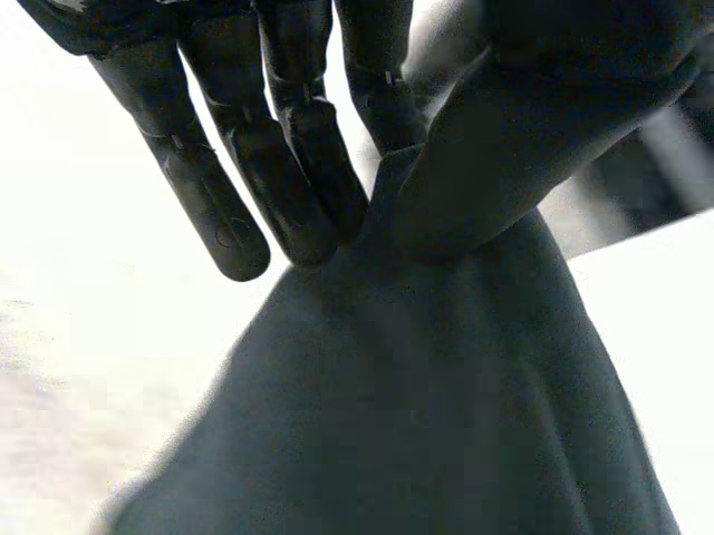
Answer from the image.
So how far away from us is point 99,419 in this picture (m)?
Roughly 0.550 m.
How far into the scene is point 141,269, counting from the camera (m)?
It's 0.637 m away.
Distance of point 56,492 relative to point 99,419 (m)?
0.086 m or so.
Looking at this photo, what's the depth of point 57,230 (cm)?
59.5 cm from the camera.
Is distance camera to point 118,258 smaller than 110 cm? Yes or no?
yes
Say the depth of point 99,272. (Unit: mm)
606 mm or so.
